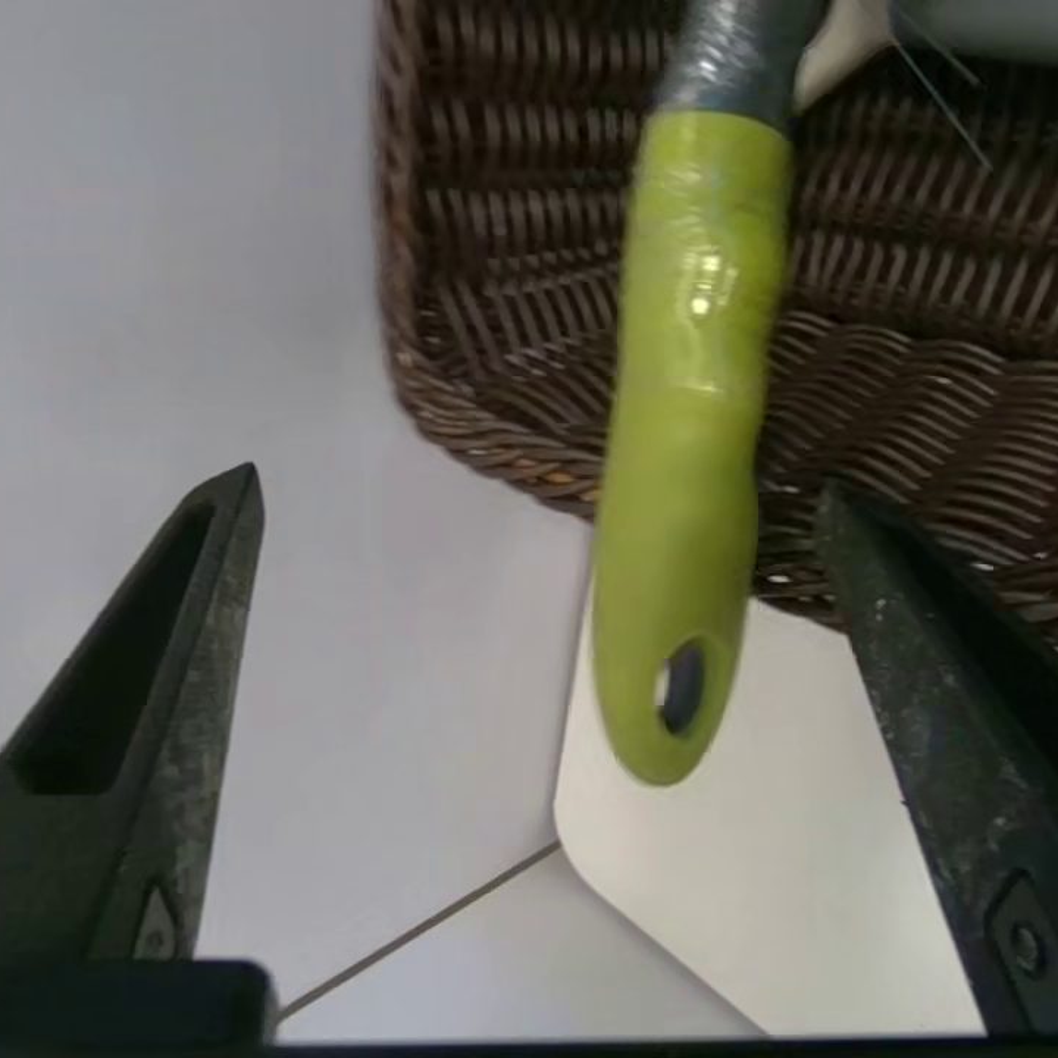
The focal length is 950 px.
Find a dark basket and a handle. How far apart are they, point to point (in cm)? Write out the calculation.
Dark basket: pixel (1005, 369), depth ≈ 21.4 cm
Handle: pixel (689, 443), depth ≈ 17.7 cm
Offset in the image plane ≈ 8.3 cm
Depth offset = 21.4 - 17.7 = 3.7 cm
Straight-line distance = sqrt(offset in the image plane^2 + depth offset^2) = sqrt(8.3^2 + 3.7^2) = 9.1 cm
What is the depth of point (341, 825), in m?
0.327
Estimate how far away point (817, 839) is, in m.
0.317
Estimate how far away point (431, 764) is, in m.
0.351
